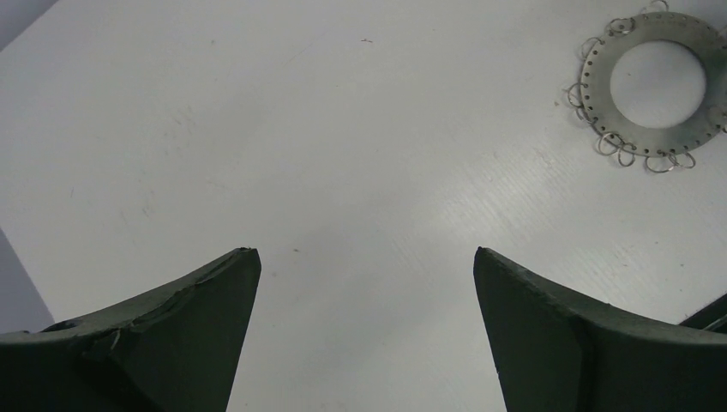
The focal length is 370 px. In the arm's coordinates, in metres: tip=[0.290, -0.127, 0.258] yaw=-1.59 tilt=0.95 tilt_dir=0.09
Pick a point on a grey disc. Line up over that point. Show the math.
Grey disc: at (667, 26)
Where the gripper would land: (401, 243)
Gap right in the image ~ 0.247 m
Gap up in the image ~ 0.203 m
Image right, in the arm's axes = (cos(yaw), sin(yaw)) = (cos(-1.59), sin(-1.59)) = (-0.019, -1.000)
Image up, in the arm's axes = (-sin(yaw), cos(yaw)) = (1.000, -0.019)
Move = gap right * image right + gap up * image up = 0.247 * (-0.019, -1.000) + 0.203 * (1.000, -0.019) = (0.198, -0.251) m
New position = tip + move = (0.290, -0.127) + (0.198, -0.251) = (0.488, -0.378) m
Length of the move = sqrt(0.198**2 + (-0.251)**2) = 0.320 m
Already lined up (within 0.02 m)? 0.320 >= 0.02, so no
